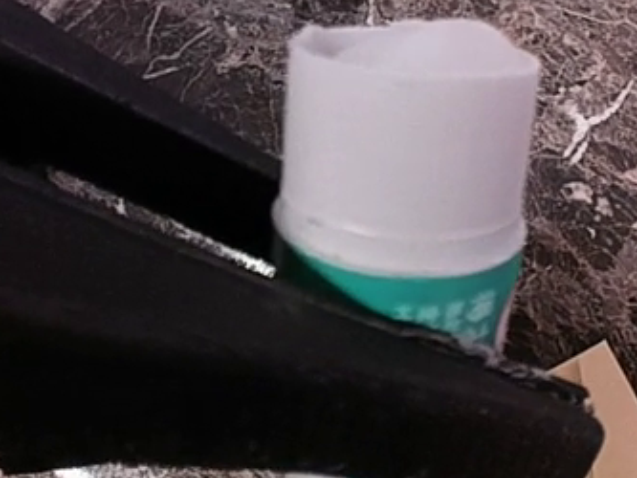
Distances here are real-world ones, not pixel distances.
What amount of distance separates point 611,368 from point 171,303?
27.7 cm

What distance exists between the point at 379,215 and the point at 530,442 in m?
0.024

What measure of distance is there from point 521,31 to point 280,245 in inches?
13.43

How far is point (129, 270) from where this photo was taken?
40 mm

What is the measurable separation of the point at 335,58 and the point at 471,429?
3.2 centimetres

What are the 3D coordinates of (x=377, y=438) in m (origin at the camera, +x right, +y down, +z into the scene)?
(0.004, 0.015, 0.047)

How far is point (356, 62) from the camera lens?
0.052 metres

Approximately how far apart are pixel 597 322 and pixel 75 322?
0.291m

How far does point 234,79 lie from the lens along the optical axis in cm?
36.7

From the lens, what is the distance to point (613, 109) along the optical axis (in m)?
0.329

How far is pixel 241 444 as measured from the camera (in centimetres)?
4.3

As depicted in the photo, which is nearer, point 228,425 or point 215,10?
point 228,425

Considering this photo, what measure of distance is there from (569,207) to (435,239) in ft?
0.923

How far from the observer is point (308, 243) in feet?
0.190

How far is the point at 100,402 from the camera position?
3.6cm

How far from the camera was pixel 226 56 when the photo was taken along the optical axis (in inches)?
14.73

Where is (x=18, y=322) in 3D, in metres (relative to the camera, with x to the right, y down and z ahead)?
(-0.016, 0.005, 0.033)

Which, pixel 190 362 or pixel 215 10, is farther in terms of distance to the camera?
pixel 215 10

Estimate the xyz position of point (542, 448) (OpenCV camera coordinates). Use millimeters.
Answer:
(20, 19, 55)

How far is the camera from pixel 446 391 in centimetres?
4.9

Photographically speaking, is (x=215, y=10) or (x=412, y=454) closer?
(x=412, y=454)
